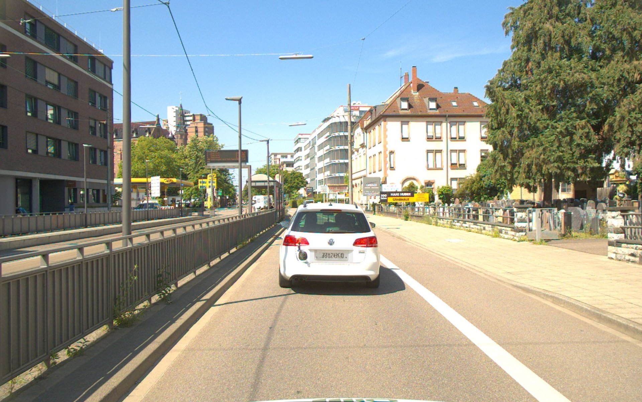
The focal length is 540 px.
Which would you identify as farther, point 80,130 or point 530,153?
point 80,130

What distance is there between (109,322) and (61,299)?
110 centimetres

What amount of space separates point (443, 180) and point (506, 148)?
4037 cm

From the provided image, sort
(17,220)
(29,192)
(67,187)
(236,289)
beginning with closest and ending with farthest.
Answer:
(236,289)
(17,220)
(29,192)
(67,187)

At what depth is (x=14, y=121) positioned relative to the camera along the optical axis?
4199cm

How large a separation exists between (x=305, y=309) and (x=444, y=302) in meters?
2.17

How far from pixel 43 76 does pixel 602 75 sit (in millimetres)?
43500

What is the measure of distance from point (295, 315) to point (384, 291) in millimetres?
2262

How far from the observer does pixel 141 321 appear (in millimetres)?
6326

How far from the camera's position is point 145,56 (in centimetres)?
756

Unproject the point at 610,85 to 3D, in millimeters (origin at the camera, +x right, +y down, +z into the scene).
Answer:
(14172, -5315, 26893)

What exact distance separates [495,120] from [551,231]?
946cm

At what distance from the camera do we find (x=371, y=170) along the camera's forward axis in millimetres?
73928

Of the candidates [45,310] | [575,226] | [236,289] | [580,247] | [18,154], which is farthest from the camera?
[18,154]

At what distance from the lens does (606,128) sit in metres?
27.1

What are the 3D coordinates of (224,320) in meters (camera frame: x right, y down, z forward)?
(-1.29, 1.48, 6.85)

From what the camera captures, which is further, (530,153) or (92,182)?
(92,182)

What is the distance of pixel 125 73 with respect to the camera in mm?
6793

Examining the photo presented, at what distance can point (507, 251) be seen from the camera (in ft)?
49.6

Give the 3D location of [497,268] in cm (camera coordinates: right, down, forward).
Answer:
(381, 149, 1204)

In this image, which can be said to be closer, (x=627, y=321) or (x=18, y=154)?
(x=627, y=321)

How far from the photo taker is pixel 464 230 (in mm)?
23241

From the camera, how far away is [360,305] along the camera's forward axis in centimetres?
777
